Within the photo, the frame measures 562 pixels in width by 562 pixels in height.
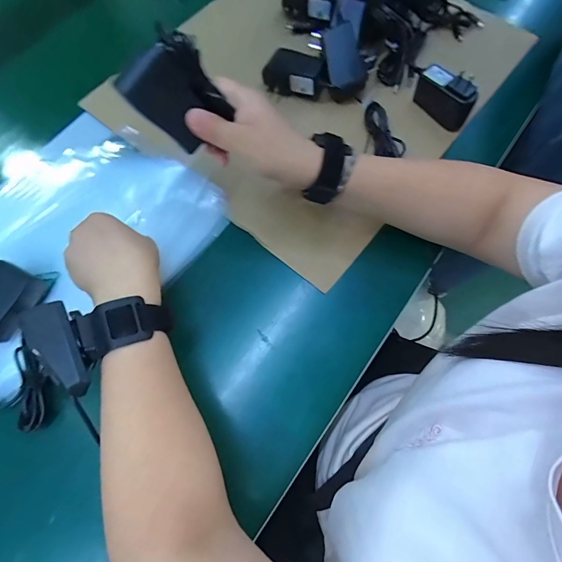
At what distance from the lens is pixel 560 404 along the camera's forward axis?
0.17 metres

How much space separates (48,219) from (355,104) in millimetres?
381

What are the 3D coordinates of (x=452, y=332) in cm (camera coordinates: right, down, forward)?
(51.7, 15.6, 100.7)

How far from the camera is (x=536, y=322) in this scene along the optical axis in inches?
8.59

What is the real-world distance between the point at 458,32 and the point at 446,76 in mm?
134

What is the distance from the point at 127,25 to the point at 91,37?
0.459 ft

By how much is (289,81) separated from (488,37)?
302 mm

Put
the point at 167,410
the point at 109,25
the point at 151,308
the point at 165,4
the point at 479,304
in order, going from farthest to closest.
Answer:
the point at 109,25 → the point at 479,304 → the point at 165,4 → the point at 151,308 → the point at 167,410

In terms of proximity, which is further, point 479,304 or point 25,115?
point 25,115

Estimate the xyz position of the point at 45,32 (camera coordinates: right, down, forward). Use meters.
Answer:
(-0.828, -0.867, 1.262)

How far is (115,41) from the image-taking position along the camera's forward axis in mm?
1344

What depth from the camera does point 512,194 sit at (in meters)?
0.31

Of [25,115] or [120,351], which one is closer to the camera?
[120,351]

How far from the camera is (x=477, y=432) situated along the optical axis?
0.21m

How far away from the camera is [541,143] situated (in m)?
0.46

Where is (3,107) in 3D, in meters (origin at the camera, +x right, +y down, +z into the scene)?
(-1.131, -0.702, 1.452)

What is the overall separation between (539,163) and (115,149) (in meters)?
0.55

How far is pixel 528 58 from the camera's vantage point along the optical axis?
0.46 m

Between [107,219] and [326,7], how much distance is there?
401mm

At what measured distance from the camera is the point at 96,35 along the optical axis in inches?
51.76

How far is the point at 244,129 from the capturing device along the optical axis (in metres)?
0.29

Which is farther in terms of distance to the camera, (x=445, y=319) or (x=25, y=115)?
(x=25, y=115)

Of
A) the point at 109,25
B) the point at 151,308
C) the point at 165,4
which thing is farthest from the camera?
the point at 109,25
